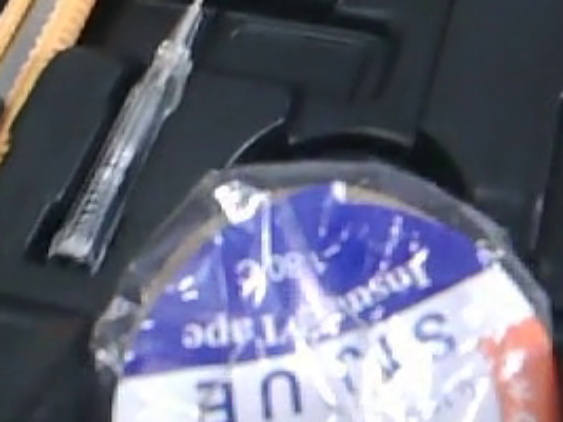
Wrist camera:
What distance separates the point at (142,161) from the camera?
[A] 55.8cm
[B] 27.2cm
B
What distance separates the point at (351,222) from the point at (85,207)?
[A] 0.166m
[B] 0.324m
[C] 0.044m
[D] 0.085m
A
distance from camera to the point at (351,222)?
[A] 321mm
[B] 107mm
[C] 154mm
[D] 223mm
B
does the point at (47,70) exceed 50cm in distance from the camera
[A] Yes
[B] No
B
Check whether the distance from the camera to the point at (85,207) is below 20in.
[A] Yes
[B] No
A
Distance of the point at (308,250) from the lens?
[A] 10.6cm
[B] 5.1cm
A
